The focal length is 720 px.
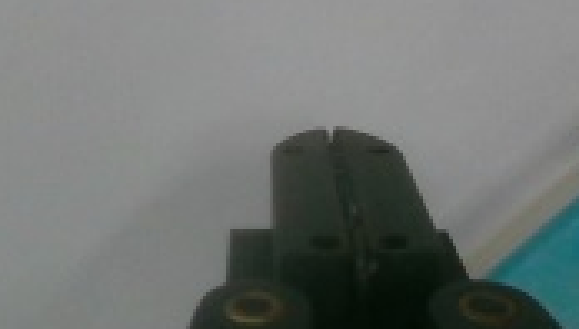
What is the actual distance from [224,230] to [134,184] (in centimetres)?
1.6

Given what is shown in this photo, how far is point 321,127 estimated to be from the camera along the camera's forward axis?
0.12 meters

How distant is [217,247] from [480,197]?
1.62 inches

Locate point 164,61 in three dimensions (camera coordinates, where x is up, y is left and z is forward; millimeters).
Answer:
(17, 21, 121)

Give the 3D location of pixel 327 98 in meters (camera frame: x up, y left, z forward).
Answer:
(0.011, -0.006, 0.120)

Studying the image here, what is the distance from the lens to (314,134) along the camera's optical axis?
0.12 m

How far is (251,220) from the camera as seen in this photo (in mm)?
110

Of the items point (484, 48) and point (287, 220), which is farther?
point (484, 48)

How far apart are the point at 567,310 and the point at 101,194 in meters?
0.07

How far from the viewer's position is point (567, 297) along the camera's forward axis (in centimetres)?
9.4

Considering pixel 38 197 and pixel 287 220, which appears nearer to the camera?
pixel 287 220

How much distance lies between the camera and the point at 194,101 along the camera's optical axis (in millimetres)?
118

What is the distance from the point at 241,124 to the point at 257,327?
0.05 meters

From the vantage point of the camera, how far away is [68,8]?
0.405 ft

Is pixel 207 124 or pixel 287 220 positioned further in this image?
pixel 207 124

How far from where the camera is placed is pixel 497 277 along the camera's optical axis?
0.308 ft

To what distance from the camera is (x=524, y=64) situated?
0.13 metres

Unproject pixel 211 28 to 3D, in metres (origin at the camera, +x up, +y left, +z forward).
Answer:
(0.024, 0.014, 0.124)

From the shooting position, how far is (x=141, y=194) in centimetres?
11.1

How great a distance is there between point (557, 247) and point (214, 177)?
5.1 cm

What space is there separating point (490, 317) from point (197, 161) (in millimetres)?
57
